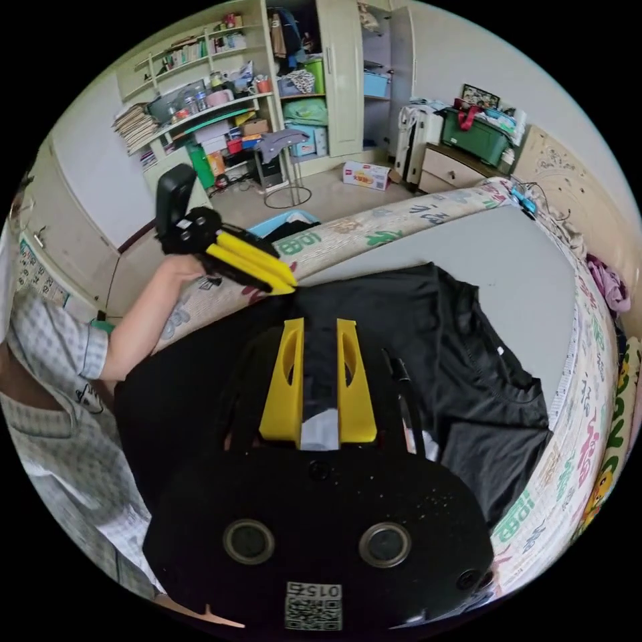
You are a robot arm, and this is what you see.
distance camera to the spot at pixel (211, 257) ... 20 centimetres.
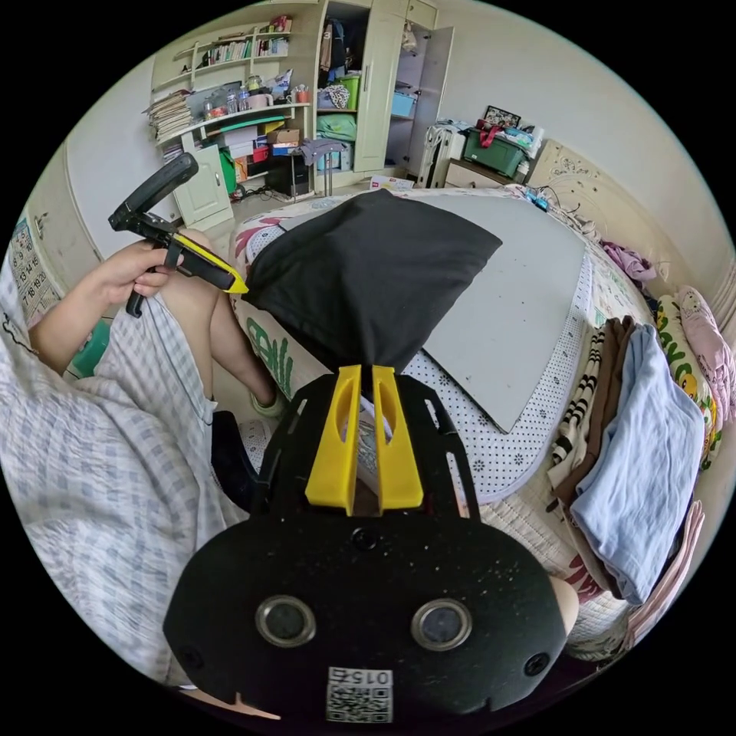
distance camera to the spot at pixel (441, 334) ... 26 centimetres.
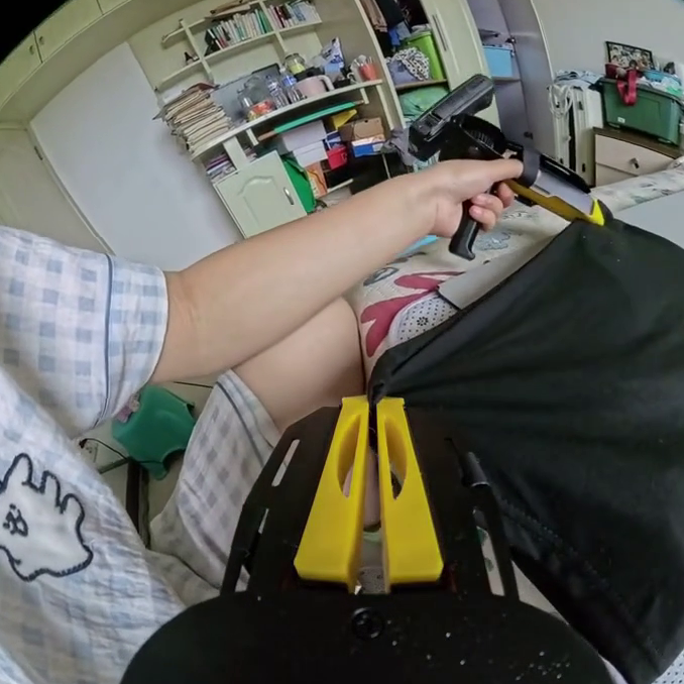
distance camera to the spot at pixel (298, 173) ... 217 centimetres.
